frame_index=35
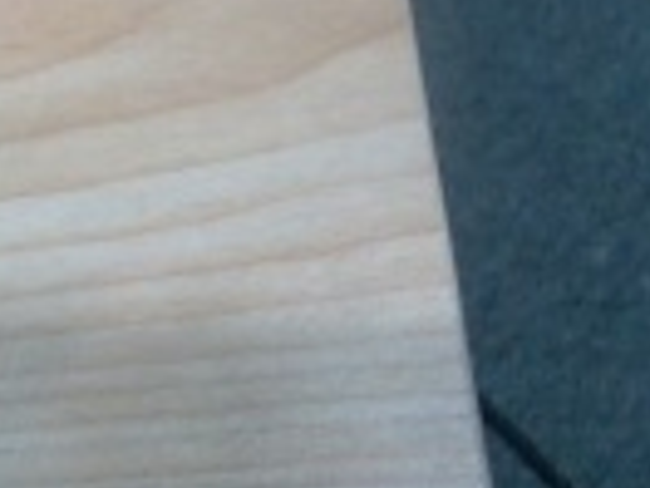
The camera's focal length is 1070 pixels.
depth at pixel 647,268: 91 centimetres
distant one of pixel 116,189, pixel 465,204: pixel 465,204
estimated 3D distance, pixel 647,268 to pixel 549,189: 10 centimetres
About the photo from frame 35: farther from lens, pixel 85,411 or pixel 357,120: pixel 357,120
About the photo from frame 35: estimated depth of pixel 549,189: 95 centimetres
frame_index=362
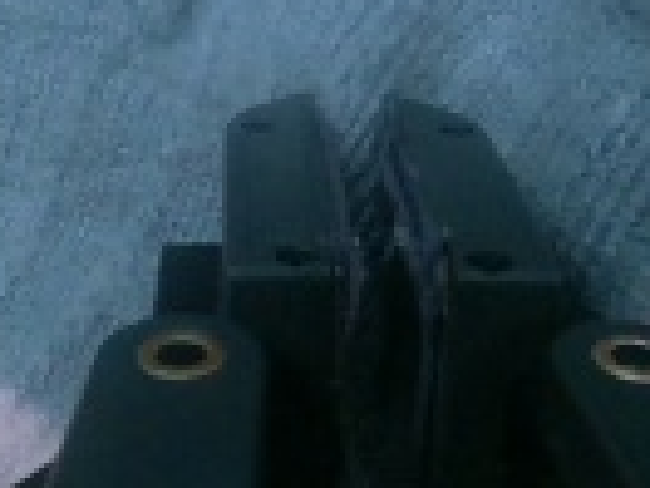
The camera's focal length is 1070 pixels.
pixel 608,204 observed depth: 10 centimetres
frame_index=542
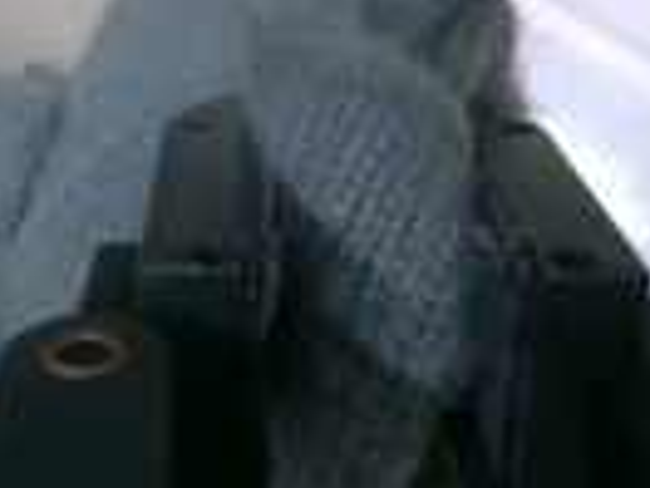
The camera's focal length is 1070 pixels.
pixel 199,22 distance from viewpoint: 13 centimetres
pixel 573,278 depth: 8 centimetres
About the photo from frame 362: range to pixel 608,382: 7 centimetres
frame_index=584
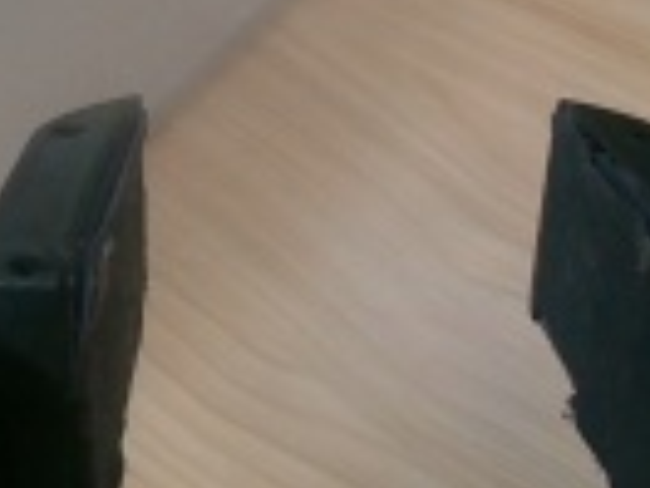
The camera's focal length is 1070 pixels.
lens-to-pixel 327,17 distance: 34 centimetres
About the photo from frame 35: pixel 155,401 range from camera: 14 centimetres
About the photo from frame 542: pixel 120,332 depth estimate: 7 centimetres
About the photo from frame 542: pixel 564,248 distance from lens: 8 centimetres
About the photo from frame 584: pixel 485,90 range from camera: 32 centimetres
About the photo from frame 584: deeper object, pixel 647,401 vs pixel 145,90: pixel 145,90
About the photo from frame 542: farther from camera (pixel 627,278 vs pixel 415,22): pixel 415,22
